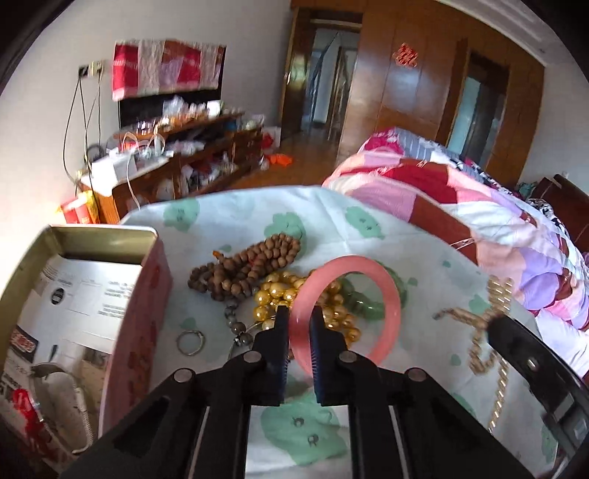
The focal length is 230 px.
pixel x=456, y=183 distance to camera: 557 mm.
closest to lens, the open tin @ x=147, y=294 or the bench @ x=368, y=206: The open tin.
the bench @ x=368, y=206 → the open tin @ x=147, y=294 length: 272 mm.
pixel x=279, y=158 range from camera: 2053 mm.
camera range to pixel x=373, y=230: 249 mm.
